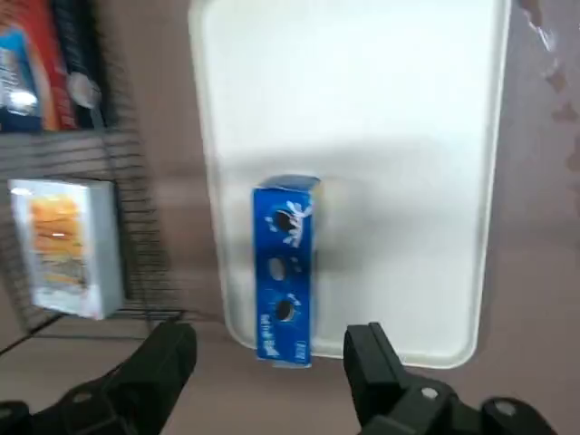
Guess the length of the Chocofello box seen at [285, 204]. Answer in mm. Best guess, 184 millimeters.
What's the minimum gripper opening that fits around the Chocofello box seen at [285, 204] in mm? About 55 millimeters.
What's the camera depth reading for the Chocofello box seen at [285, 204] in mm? I'd say 303 millimeters.
